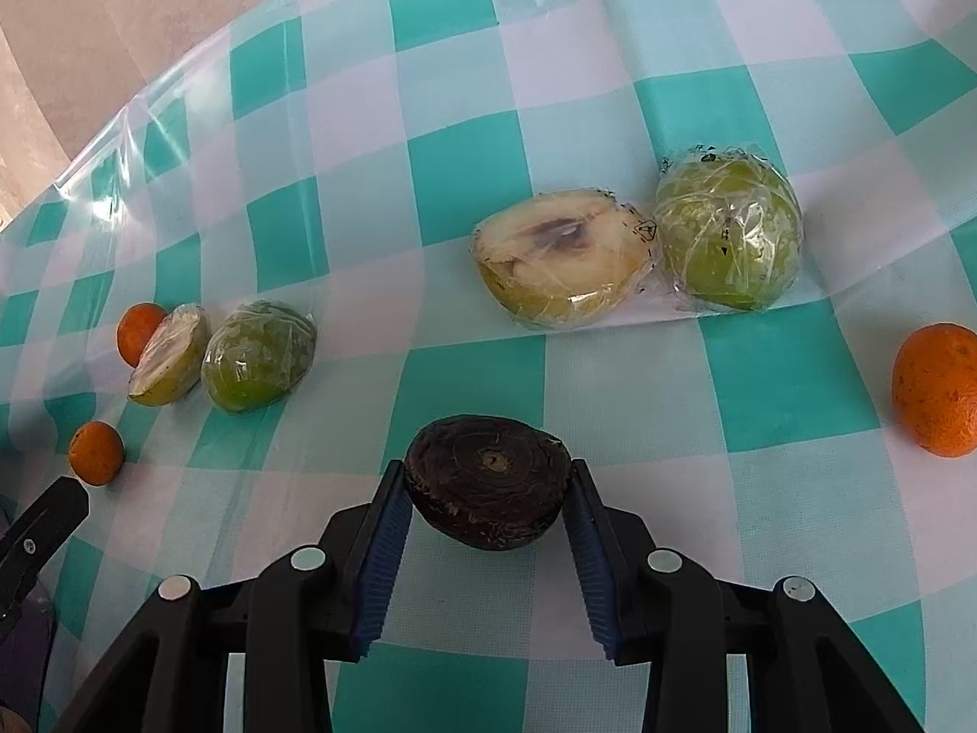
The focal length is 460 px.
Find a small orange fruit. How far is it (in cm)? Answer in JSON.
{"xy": [107, 453], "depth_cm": 19.1}
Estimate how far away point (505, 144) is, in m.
0.194
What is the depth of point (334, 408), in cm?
17.9
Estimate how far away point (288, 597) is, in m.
0.064
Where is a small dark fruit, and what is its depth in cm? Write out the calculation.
Position in the image: (486, 480)
Edges: (406, 454), (560, 505)
Span in pixels = √((560 − 406)² + (505 − 454)²) = 162 px
Physical span ≈ 4.0 cm
Depth = focal length × physical span / span in pixels = 460 × 4.0 / 162 = 11.4 cm
